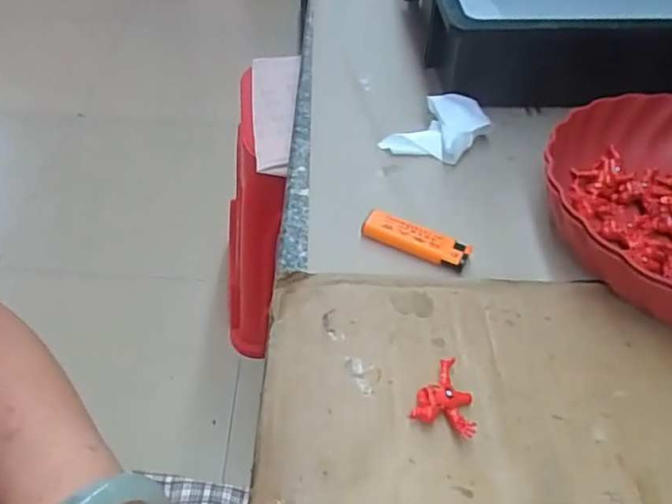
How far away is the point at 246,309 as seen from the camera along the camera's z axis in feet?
3.935

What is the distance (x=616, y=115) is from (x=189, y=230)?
1737mm

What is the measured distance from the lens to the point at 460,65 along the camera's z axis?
56.2cm

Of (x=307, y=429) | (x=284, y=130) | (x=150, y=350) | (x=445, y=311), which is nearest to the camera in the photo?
(x=307, y=429)

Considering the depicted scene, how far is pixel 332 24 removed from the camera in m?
1.078

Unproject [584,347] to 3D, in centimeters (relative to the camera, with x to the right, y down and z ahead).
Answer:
(16.3, 6.3, 38.2)

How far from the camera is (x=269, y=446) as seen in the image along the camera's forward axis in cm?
32.0

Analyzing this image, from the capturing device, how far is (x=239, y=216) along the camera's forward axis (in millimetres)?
1105

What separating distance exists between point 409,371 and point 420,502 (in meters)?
0.076

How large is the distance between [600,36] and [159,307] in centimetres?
114.1

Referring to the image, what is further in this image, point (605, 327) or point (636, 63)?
point (636, 63)

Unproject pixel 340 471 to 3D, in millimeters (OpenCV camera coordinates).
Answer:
(2, 121, 312)

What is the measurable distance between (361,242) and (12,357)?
9.91 inches

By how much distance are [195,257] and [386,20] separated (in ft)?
4.364

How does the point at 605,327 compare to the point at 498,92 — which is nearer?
the point at 605,327

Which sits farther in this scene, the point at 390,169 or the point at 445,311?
the point at 390,169

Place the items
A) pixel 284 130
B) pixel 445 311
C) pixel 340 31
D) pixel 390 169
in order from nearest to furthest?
pixel 445 311
pixel 390 169
pixel 284 130
pixel 340 31

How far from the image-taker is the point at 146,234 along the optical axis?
2.160m

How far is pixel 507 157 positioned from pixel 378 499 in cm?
32.0

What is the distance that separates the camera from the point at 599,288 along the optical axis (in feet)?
1.352

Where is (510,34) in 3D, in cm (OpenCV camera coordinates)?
(15.1, -19.0, 50.2)

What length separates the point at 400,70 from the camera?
1.100 metres

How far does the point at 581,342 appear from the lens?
0.384m
